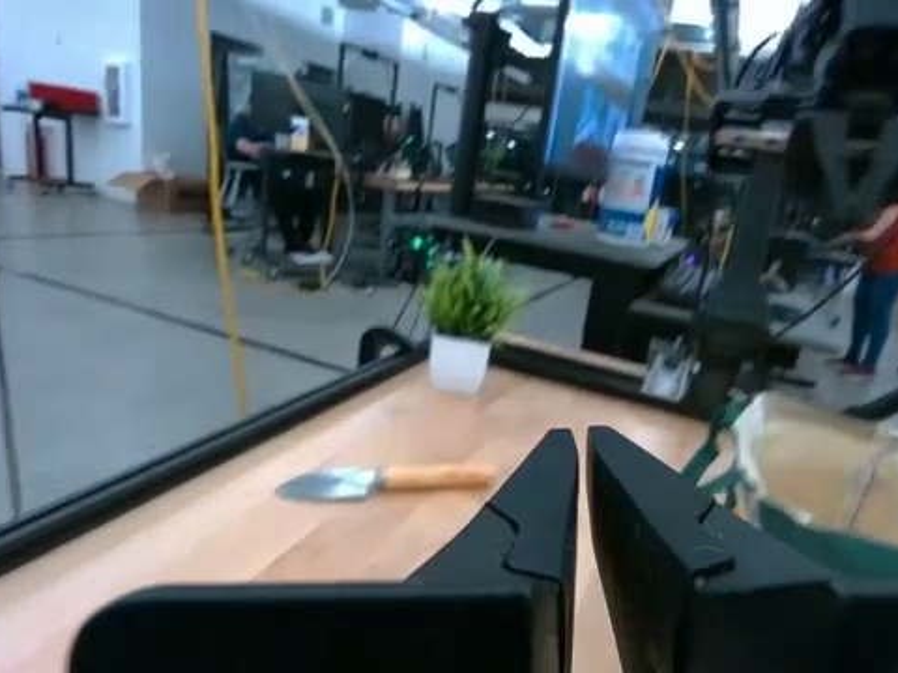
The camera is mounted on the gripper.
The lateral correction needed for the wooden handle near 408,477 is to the left.
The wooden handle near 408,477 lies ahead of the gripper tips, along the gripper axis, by 0.32 meters.
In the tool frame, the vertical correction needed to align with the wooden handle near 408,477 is 0.21 meters down.
